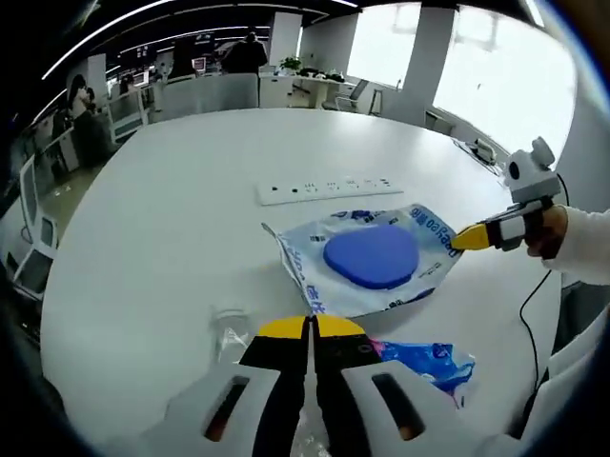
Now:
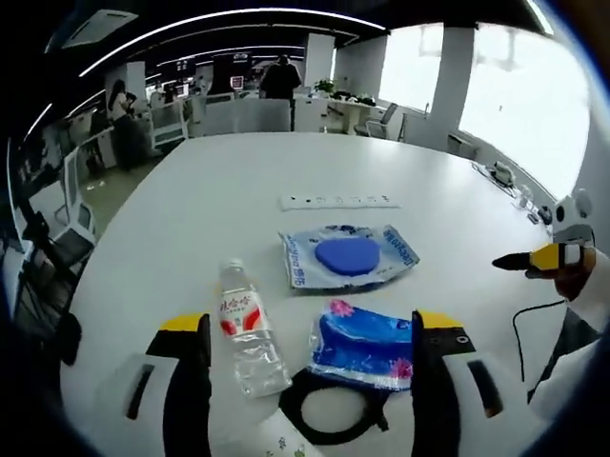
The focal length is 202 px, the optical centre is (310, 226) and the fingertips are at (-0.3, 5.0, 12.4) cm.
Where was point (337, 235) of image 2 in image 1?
[350, 226]
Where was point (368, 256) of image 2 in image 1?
[403, 253]
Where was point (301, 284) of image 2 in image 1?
[319, 312]
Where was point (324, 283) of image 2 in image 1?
[354, 306]
